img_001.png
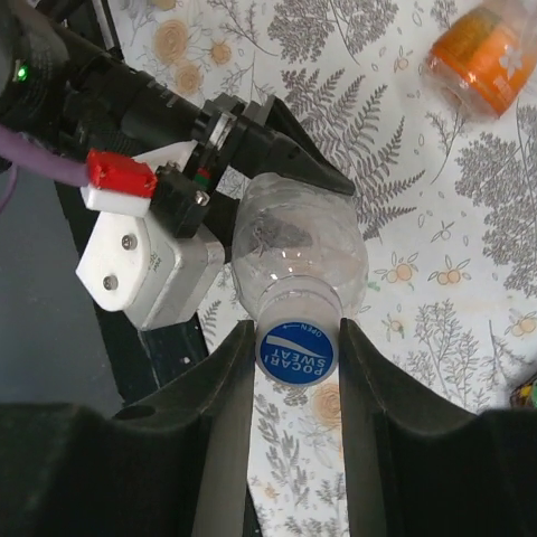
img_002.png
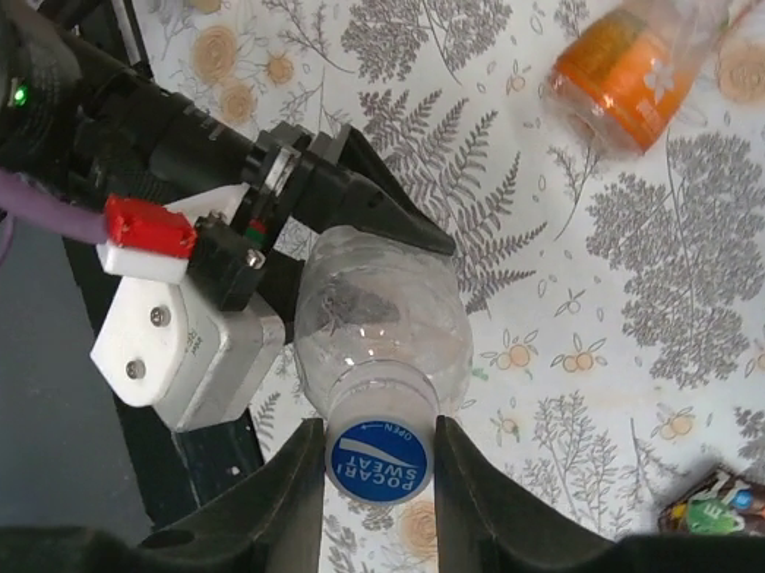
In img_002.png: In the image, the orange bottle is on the right.
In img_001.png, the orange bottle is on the right.
